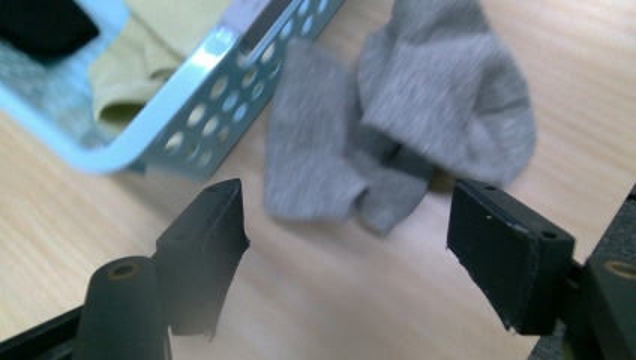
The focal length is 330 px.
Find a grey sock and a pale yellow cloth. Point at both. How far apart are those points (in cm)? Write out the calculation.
Grey sock: at (444, 101), depth ≈ 14.8 cm
Pale yellow cloth: at (168, 26), depth ≈ 18.9 cm
Difference across the image ≈ 15.4 cm
Depth difference = 18.9 − 14.8 = 4.1 cm
Straight-line distance = √(difference across the image² + depth difference²) = √(15.4² + 4.1²) = 15.9 cm
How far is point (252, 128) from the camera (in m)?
0.190
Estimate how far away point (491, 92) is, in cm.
16.1
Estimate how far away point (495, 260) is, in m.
0.079
